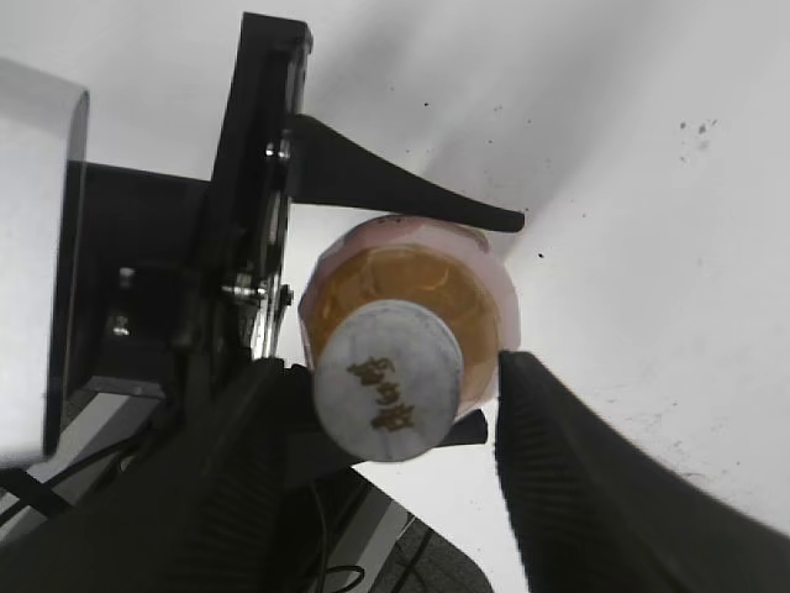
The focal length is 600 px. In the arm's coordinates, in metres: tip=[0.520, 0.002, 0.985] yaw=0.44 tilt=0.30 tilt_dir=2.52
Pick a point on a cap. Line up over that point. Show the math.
Cap: at (385, 382)
Going straight down, the gripper lands at: (392, 400)
Error right in the picture ≈ -0.001 m
Error up in the picture ≈ 0.006 m
Picture right, in the arm's axes = (cos(yaw), sin(yaw)) = (cos(0.44), sin(0.44)) = (0.905, 0.426)
Picture up, in the arm's axes = (-sin(yaw), cos(yaw)) = (-0.426, 0.905)
Move = error right × picture right + error up × picture up = -0.001 × (0.905, 0.426) + 0.006 × (-0.426, 0.905) = (-0.003, 0.005) m
Goal = tip + move = (0.520, 0.002) + (-0.003, 0.005) = (0.517, 0.007) m
Length of the move = √((-0.003)² + 0.005²) = 0.006 m
Lined up before the move (within 0.02 m)? 0.006 < 0.02, so yes
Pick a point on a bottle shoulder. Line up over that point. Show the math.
Bottle shoulder: at (420, 278)
Going straight down, the gripper lands at: (392, 400)
Error right in the picture ≈ 0.003 m
Error up in the picture ≈ 0.020 m
Picture right, in the arm's axes = (cos(yaw), sin(yaw)) = (cos(0.44), sin(0.44)) = (0.905, 0.426)
Picture up, in the arm's axes = (-sin(yaw), cos(yaw)) = (-0.426, 0.905)
Move = error right × picture right + error up × picture up = 0.003 × (0.905, 0.426) + 0.020 × (-0.426, 0.905) = (-0.006, 0.019) m
Goal = tip + move = (0.520, 0.002) + (-0.006, 0.019) = (0.514, 0.021) m
Length of the move = √((-0.006)² + 0.019²) = 0.01992 m
Lined up before the move (within 0.02 m)? 0.01992 < 0.02, so yes
